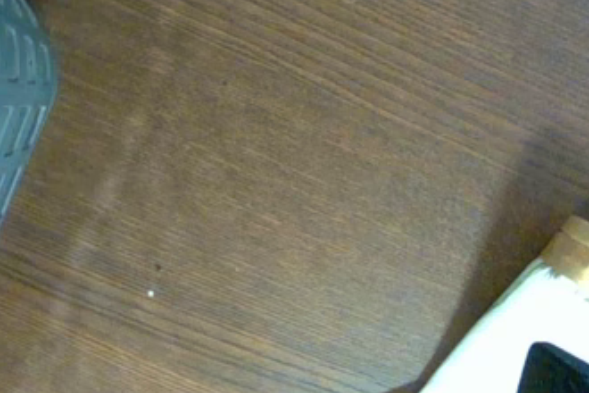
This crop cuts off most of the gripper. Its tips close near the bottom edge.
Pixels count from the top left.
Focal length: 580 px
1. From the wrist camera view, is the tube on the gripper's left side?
No.
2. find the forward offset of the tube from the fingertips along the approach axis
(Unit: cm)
Approx. 14.4cm.
